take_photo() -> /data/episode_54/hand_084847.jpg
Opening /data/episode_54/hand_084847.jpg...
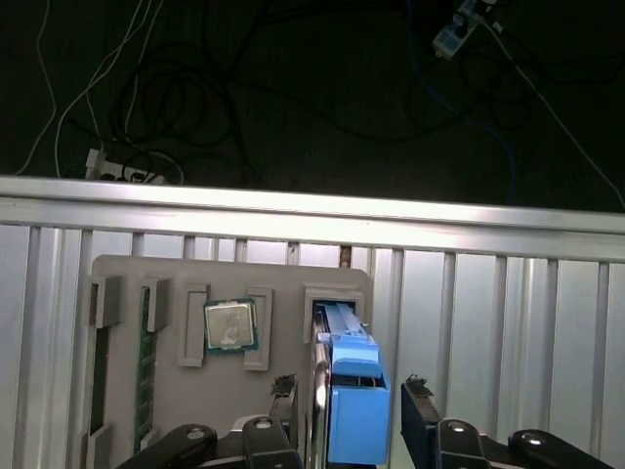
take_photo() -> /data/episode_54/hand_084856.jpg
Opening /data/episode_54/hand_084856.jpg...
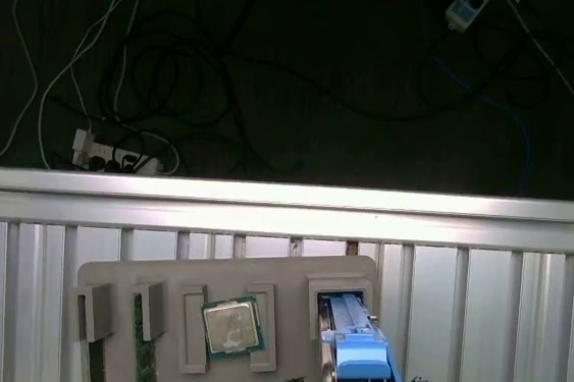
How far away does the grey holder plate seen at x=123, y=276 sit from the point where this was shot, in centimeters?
27.2 cm.

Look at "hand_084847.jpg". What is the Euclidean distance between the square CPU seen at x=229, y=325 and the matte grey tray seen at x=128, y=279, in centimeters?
8.4 cm.

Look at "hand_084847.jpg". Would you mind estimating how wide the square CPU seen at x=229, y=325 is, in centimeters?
3.6 cm.

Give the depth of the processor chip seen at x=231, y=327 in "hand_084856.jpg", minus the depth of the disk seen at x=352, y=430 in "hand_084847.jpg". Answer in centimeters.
13.2 cm.

